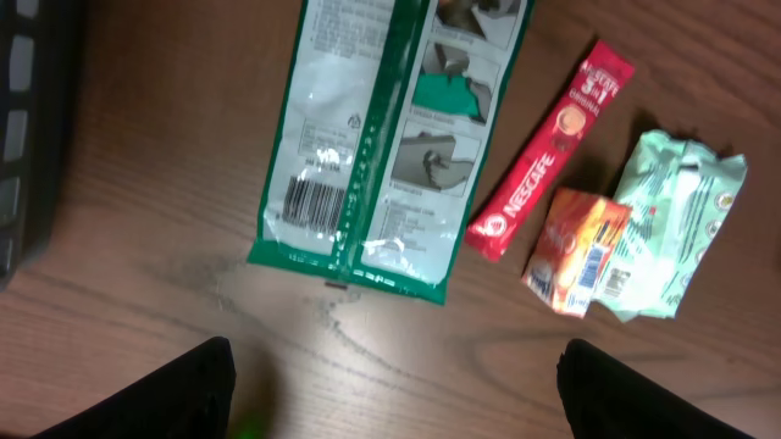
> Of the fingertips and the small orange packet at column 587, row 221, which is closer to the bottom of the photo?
The fingertips.
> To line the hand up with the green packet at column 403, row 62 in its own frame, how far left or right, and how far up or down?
Right: 0.2 in / up: 2.1 in.
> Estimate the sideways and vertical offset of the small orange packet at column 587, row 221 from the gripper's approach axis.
Right: 4.5 in / down: 1.2 in.
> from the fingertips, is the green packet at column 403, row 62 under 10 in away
Yes.
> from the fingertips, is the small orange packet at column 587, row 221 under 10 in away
Yes.
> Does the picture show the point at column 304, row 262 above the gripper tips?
Yes.
